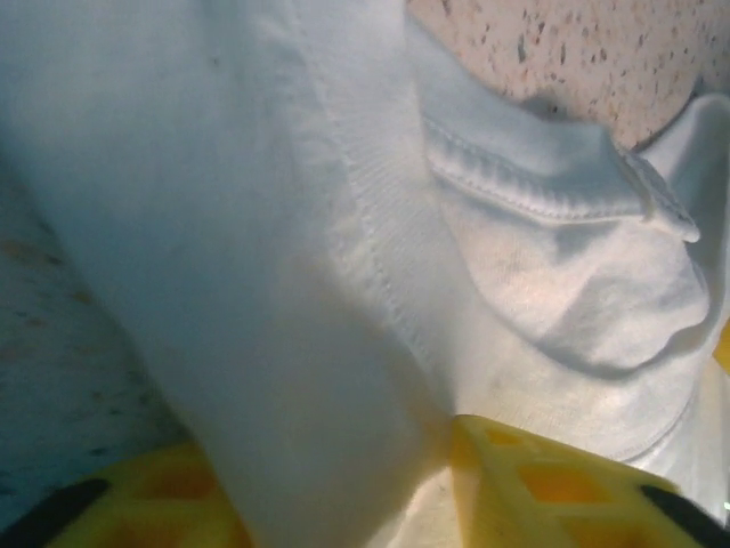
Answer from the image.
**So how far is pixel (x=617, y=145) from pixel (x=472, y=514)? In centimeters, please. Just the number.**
11.4

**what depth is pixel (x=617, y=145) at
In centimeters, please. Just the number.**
13.3

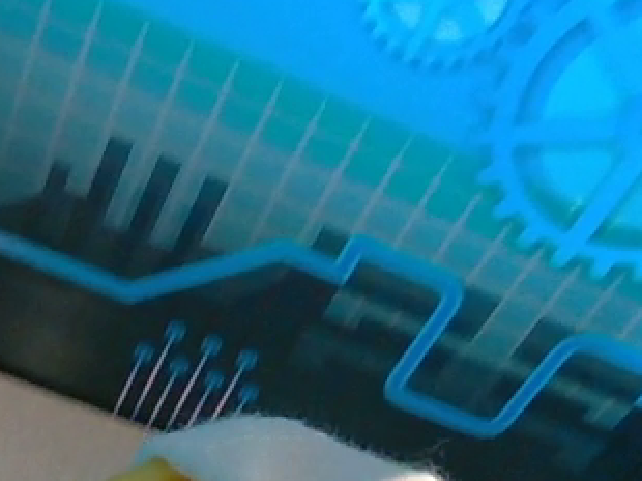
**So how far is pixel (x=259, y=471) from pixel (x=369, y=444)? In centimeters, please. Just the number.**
77.1

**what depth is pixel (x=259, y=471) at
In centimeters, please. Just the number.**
8.1

